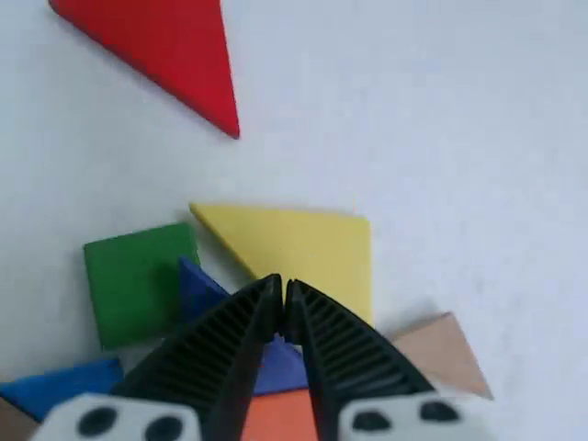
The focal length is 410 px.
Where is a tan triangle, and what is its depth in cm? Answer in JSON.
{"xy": [441, 355], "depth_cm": 15.0}
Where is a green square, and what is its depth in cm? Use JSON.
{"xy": [139, 280], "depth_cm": 13.8}
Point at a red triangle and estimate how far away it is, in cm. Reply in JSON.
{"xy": [155, 46], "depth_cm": 16.5}
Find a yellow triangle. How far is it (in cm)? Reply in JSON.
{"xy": [299, 248], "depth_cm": 15.2}
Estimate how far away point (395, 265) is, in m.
0.164
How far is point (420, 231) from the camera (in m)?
0.170
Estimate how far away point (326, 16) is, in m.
0.192
